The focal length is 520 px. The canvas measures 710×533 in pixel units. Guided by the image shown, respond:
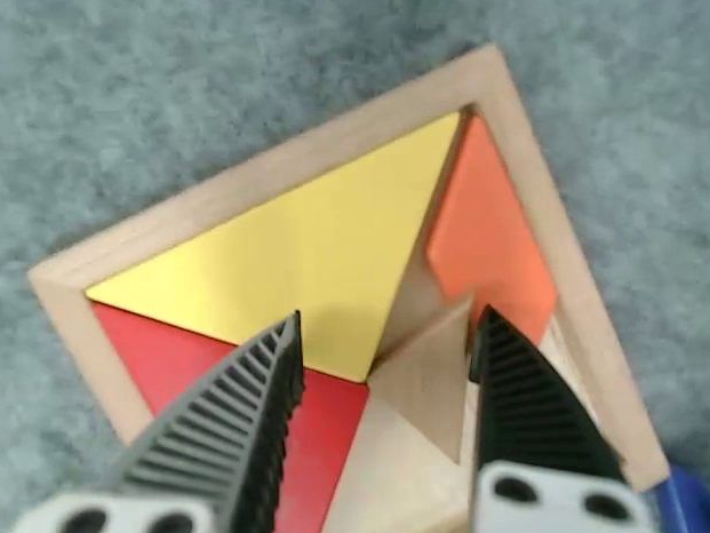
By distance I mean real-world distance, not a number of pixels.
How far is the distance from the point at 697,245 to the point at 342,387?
96mm

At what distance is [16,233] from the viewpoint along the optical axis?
0.118 metres

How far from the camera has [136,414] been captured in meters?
0.120

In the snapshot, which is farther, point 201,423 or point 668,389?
point 668,389

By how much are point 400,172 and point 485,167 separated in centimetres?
2.0

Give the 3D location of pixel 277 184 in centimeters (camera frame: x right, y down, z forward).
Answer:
(-1.8, -1.9, 11.8)

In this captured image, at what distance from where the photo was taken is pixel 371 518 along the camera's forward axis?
13.5 cm

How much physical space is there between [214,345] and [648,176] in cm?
11.2

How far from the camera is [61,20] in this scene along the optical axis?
11.1 cm

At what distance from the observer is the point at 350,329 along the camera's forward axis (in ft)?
0.403

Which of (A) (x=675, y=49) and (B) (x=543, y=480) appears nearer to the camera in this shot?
(B) (x=543, y=480)

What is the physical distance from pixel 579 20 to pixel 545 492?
4.07 inches

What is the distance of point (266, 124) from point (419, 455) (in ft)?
0.291

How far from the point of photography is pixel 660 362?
5.42 inches

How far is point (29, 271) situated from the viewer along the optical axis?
11.5cm

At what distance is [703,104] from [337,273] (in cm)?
9.8

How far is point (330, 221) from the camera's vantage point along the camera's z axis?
0.118m

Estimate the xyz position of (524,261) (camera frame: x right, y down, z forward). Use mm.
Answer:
(41, -1, 126)

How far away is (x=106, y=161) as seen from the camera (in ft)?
0.384

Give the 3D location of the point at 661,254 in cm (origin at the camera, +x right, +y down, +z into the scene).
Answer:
(7.7, -0.3, 13.2)

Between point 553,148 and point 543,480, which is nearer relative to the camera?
point 543,480
